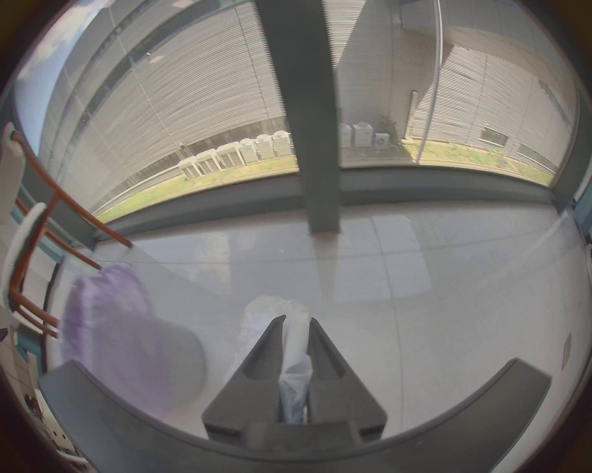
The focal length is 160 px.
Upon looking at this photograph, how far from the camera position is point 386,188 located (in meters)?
0.337

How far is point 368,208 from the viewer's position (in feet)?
1.214

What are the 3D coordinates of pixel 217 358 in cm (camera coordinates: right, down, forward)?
(-15.2, 24.0, 24.9)

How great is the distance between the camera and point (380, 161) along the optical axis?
1.207 feet

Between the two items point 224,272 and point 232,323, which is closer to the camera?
point 232,323

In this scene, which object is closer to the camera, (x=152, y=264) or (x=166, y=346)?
(x=166, y=346)

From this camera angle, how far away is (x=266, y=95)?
9.84 inches

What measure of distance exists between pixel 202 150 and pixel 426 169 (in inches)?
24.29

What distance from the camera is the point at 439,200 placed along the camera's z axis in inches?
13.12

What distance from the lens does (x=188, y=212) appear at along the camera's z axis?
424 mm

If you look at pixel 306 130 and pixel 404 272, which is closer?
pixel 306 130

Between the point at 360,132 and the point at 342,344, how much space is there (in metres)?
0.438

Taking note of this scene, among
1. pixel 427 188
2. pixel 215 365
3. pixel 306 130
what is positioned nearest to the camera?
pixel 306 130

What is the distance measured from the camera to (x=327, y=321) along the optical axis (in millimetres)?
259

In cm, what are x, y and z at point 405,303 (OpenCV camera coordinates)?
(20.4, 12.1, 24.3)

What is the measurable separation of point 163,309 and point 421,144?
0.805 metres

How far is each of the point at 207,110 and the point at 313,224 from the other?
1.139ft

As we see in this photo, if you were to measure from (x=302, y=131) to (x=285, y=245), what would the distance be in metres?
0.245

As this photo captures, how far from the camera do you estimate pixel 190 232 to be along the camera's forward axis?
17.64 inches

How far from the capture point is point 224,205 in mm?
399

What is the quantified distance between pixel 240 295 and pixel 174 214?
0.359 m

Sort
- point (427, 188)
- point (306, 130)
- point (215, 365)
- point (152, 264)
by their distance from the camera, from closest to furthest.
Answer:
point (306, 130) < point (215, 365) < point (427, 188) < point (152, 264)

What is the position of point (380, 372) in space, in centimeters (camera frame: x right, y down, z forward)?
(14.2, 22.2, 19.1)
